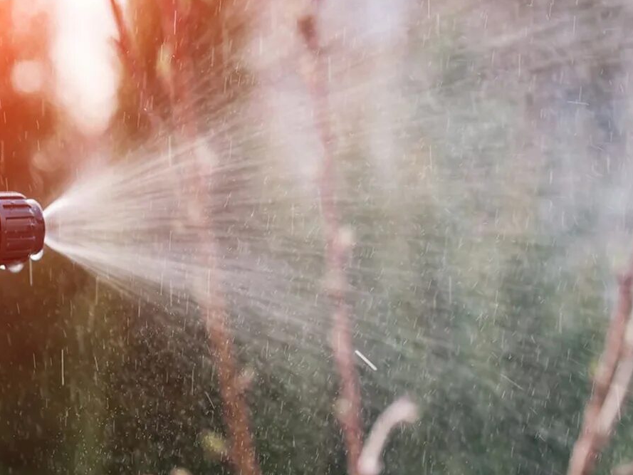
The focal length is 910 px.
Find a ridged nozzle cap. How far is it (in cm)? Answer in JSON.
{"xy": [15, 228], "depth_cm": 30.3}
